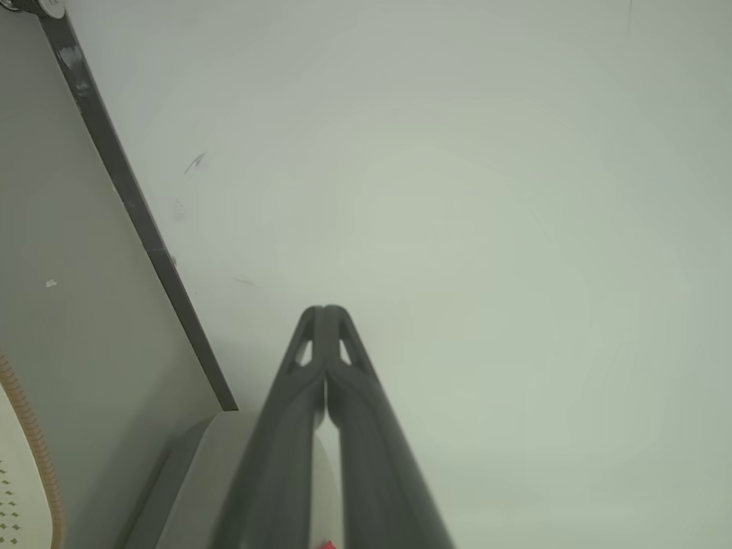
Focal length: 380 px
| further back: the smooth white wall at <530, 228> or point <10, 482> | The smooth white wall at <530, 228> |
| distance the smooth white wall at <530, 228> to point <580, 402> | 0.512m |
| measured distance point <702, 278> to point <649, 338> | 0.157m |
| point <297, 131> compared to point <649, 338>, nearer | Point <297, 131> |
